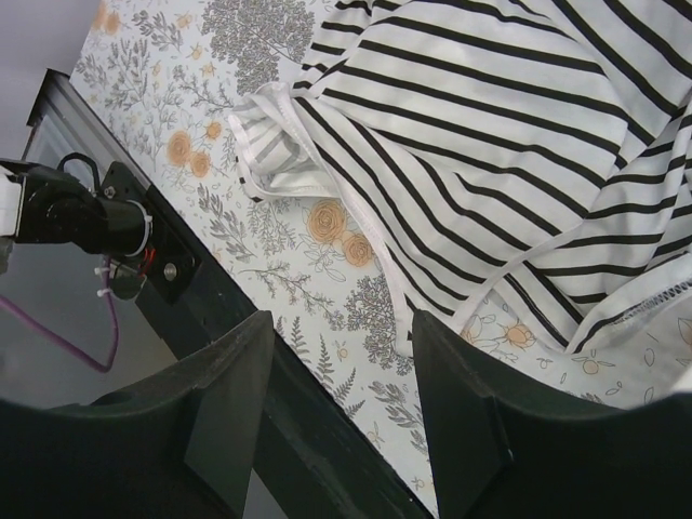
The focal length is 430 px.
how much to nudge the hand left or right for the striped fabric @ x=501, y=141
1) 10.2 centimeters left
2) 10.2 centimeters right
2
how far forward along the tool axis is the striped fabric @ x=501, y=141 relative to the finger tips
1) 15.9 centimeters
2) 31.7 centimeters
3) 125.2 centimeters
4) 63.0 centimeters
1
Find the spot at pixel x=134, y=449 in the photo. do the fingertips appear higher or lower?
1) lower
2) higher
2
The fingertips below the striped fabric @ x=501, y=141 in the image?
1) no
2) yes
2
